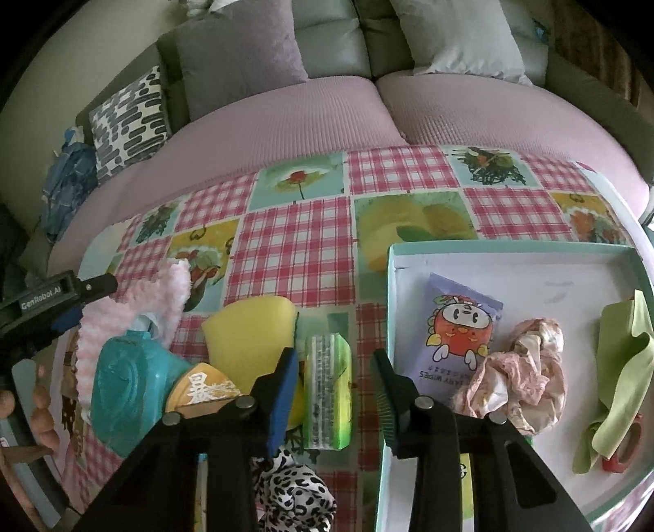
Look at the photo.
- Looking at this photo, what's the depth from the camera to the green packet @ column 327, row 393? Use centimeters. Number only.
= 12.2
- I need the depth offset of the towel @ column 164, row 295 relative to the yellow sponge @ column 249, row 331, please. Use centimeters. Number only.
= 5.1
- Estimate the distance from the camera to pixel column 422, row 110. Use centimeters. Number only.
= 36.7
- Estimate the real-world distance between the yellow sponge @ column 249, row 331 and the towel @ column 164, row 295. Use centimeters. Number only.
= 12.9
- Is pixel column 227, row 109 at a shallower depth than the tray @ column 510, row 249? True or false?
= False
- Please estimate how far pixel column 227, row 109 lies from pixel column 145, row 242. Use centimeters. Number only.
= 51.6
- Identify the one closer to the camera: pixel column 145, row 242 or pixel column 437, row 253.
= pixel column 437, row 253
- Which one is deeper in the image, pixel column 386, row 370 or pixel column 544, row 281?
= pixel column 544, row 281
